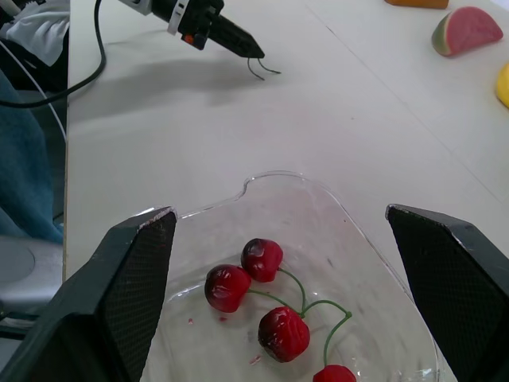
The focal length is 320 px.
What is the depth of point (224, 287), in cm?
21.0
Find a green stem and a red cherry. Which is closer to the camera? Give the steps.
Green stem: at (280, 270), depth: about 23.8 cm
Red cherry: at (228, 282), depth: about 21.1 cm
Comparison: 21.1 < 23.8
Closer to the camera: red cherry
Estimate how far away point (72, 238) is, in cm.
24.9
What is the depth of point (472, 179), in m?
0.314
